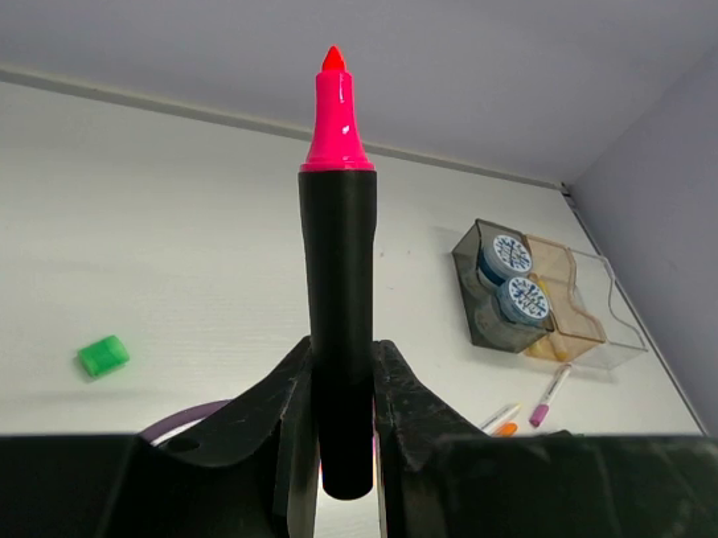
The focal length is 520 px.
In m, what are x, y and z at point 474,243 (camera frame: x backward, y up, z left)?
(-0.666, 0.032, -0.148)

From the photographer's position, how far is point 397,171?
2.534 feet

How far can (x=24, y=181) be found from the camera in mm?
492

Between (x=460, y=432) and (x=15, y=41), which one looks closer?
(x=460, y=432)

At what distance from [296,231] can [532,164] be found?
0.535 metres

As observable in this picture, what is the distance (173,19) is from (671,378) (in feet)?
2.739

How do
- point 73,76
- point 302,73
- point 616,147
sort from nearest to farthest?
point 73,76, point 302,73, point 616,147

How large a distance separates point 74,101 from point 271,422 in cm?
61.7

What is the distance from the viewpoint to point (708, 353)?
2.536 feet

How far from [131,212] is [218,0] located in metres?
0.257

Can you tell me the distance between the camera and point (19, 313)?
41.6 centimetres

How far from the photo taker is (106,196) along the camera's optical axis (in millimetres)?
522

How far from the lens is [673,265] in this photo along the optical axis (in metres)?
0.831

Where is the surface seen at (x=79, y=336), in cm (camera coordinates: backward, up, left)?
(-42.6, -5.6, 23.0)

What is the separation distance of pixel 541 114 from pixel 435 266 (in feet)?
1.178

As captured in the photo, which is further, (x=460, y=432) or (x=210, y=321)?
(x=210, y=321)

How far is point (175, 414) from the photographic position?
422mm

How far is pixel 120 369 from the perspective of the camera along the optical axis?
42.5cm

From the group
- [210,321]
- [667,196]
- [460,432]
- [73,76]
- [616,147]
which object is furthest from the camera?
[616,147]

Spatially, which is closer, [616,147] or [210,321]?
[210,321]

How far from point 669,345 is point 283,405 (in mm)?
904

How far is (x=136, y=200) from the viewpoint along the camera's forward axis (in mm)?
535

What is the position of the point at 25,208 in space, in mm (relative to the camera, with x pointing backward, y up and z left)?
(-474, 55, 303)
